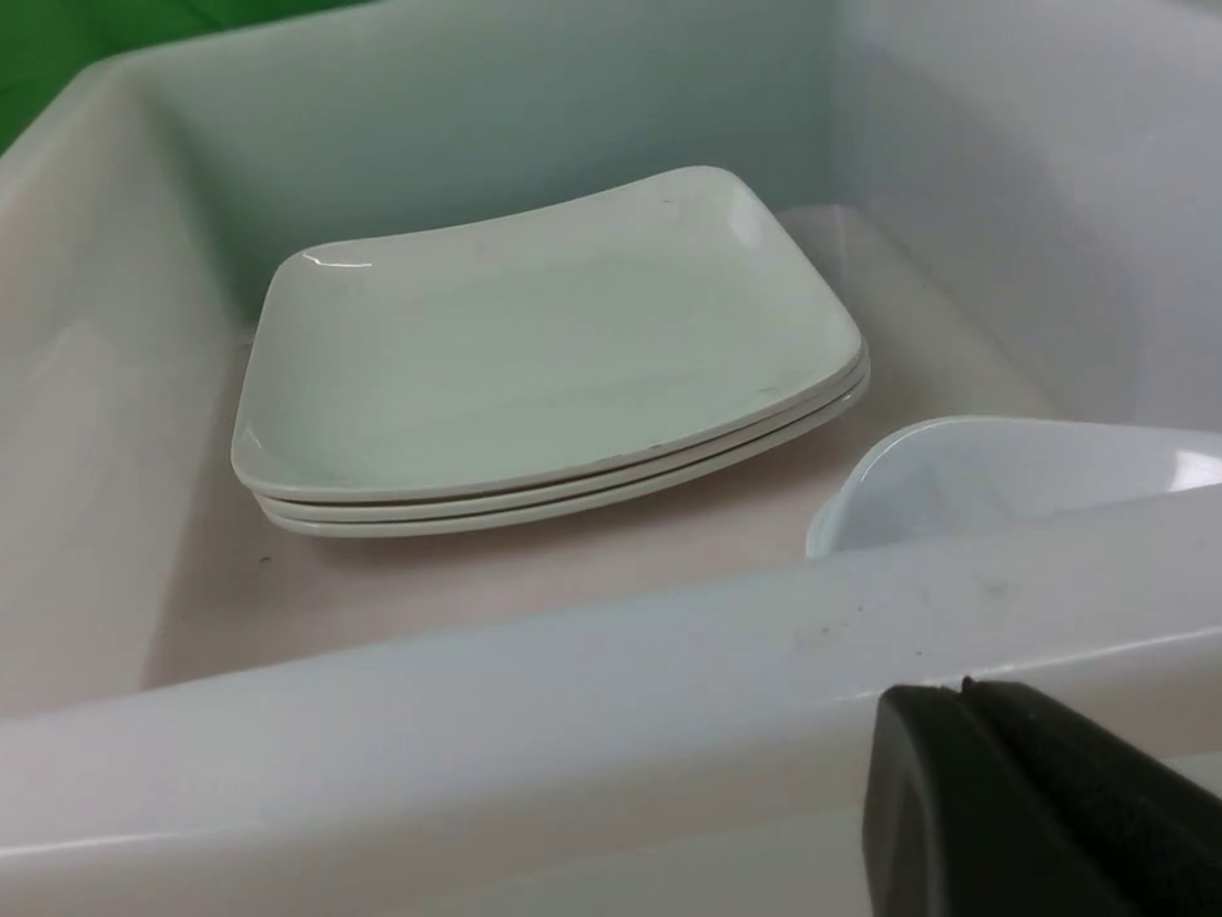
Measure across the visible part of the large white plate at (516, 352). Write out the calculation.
Physical size ≈ 23.2 cm
Edge pixels: (240, 406), (824, 282)
Size in pixels = √((824 - 240)² + (406 - 282)²) = 597 px
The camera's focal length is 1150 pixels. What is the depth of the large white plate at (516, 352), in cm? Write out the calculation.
Depth = focal length · physical size / size in pixels = 1150 · 23.2 / 597 = 44.7 cm
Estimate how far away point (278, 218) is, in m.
0.589
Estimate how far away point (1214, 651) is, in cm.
13.6
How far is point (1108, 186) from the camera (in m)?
0.368
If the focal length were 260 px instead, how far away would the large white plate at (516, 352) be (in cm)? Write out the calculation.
Depth = focal length · physical size / size in pixels = 260 · 23.2 / 597 = 10.1 cm
